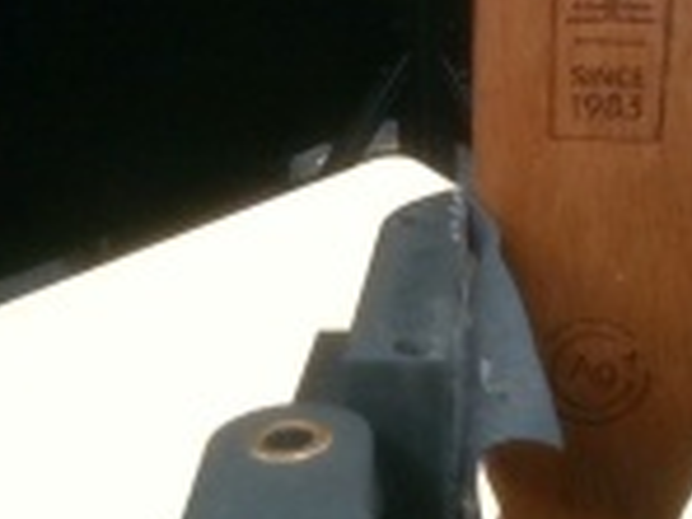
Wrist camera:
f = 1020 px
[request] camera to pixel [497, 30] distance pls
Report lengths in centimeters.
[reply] The camera is 9 centimeters from pixel [497, 30].
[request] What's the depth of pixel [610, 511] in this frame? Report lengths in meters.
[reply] About 0.10 meters.
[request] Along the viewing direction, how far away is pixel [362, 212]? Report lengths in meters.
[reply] I'd say 0.74 meters.
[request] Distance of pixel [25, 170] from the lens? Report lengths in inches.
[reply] Close to 36 inches.
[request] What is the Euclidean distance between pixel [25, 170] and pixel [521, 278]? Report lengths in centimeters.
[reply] Somewhere around 87 centimeters.
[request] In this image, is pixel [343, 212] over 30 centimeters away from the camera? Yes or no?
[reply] yes
